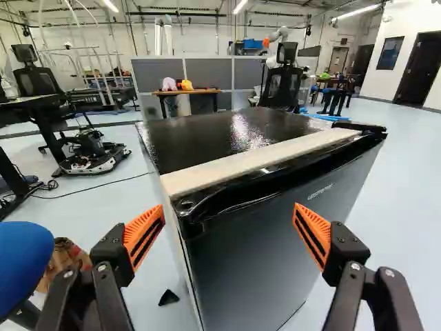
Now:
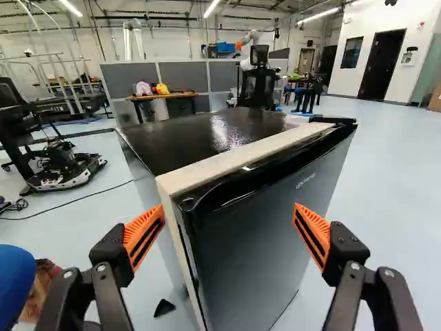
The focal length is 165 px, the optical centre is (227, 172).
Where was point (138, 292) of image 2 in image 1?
[147, 279]
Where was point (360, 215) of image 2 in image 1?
[383, 231]
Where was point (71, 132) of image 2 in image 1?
[101, 122]
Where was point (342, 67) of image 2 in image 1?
[377, 68]
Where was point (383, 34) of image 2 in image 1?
[427, 35]
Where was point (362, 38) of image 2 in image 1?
[402, 38]
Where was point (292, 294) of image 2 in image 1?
[298, 305]
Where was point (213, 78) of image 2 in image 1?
[237, 76]
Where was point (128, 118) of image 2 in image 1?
[153, 112]
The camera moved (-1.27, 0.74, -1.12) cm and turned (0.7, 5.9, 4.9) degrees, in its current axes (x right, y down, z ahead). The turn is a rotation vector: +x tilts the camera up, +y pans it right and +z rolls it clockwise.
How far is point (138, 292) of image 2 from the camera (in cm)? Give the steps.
In image 1: (147, 279)
Lens distortion: small
With the camera's turn undone = (147, 279) rotated by (-0.7, -5.9, -4.9) degrees = (134, 296)
Parallax in x = 134 - 138 = -4 px, too small to triangulate
Depth by eye: about 78.2 cm
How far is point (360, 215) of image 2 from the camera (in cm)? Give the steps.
In image 1: (383, 231)
Lens distortion: small
With the camera's turn undone = (383, 231) rotated by (-0.7, -5.9, -4.9) degrees = (358, 216)
Parallax in x = 358 - 360 = -2 px, too small to triangulate
Depth by eye: about 114.7 cm
